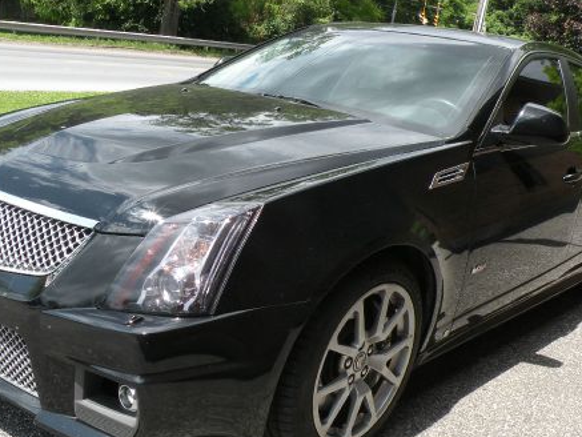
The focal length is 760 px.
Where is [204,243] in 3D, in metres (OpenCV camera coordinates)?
(-0.26, 0.07, 2.28)

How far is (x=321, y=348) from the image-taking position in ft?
8.32

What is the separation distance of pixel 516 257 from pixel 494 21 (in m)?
77.3

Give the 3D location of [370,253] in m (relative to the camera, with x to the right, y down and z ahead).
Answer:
(0.28, 0.12, 2.65)

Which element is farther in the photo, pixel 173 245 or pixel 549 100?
pixel 549 100

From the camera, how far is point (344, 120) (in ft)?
11.0

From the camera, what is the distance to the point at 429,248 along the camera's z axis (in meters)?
2.96

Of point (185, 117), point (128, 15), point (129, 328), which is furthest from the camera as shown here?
point (128, 15)

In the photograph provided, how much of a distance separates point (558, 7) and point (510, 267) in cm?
1734

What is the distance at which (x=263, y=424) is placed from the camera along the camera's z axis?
2.47 m

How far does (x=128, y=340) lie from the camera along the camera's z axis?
215 centimetres

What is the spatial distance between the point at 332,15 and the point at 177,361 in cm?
4929

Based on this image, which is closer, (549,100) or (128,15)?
(549,100)

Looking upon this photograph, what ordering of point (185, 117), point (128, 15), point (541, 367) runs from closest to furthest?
point (185, 117), point (541, 367), point (128, 15)

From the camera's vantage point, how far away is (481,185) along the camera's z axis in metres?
3.27

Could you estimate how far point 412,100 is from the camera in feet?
11.8

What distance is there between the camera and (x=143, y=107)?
135 inches

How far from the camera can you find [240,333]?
229 cm

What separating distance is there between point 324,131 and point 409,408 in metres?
1.28

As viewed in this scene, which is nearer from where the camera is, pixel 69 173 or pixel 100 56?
pixel 69 173

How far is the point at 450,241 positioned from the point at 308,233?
871 millimetres

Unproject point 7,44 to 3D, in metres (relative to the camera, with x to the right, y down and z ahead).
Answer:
(-9.33, -5.71, 25.15)

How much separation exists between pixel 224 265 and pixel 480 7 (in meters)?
20.1
